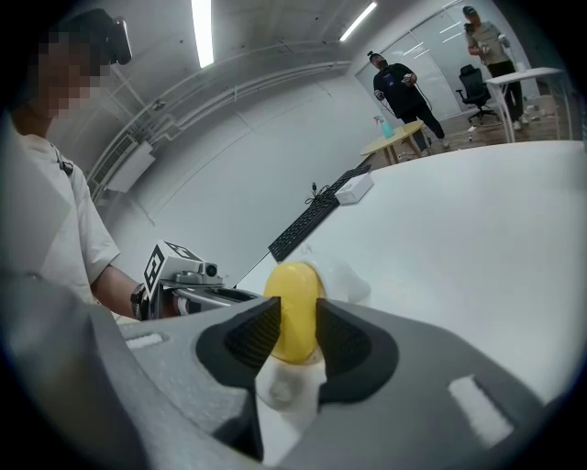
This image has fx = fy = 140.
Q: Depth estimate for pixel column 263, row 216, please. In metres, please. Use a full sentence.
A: Pixel column 263, row 216 lies at roughly 2.568 metres from the camera.
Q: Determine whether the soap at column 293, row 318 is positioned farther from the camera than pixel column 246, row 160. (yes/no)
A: No
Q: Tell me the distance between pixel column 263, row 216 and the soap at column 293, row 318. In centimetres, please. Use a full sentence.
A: The direct distance between pixel column 263, row 216 and the soap at column 293, row 318 works out to 257.5 centimetres.
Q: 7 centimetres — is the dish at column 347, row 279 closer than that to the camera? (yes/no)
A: No
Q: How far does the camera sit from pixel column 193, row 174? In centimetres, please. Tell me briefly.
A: The depth of pixel column 193, row 174 is 203.7 centimetres.
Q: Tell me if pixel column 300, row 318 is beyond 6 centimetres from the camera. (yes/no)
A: Yes
